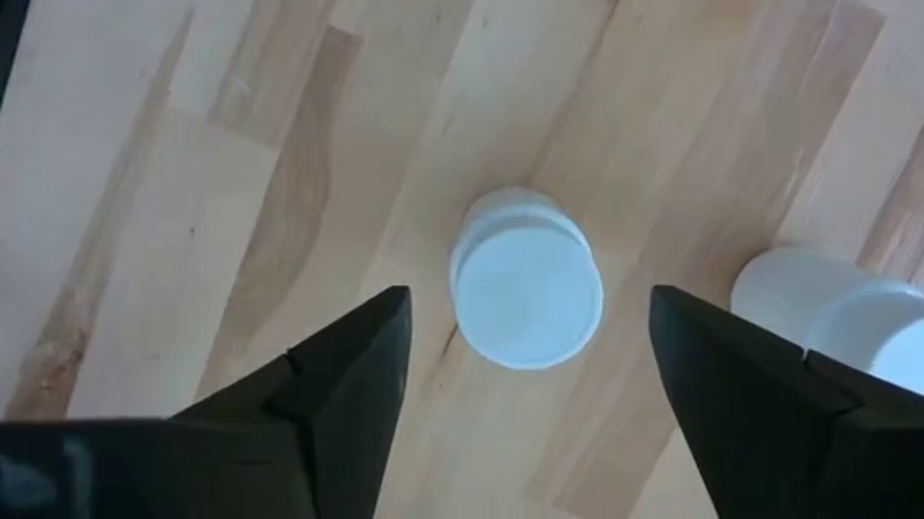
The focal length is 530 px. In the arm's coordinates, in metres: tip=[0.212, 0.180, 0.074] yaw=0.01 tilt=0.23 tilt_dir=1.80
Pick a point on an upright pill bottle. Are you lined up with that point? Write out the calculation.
Upright pill bottle: pixel (526, 278)
Where the gripper would land: (541, 296)
Error right in the picture ≈ -0.004 m
Error up in the picture ≈ 0.004 m
Picture right, in the arm's axes = (cos(yaw), sin(yaw)) = (cos(0.01), sin(0.01)) = (1.000, 0.010)
Picture up, in the arm's axes = (-sin(yaw), cos(yaw)) = (-0.010, 1.000)
Move = error right · picture right + error up · picture up = -0.004 · (1.000, 0.010) + 0.004 · (-0.010, 1.000) = (-0.004, 0.004) m
Target = tip + move = (0.212, 0.180) + (-0.004, 0.004) = (0.208, 0.184) m
Distance to move = √((-0.004)² + 0.004²) = 0.006 m
Lined up (within 0.02 m)? 0.006 < 0.02, so yes
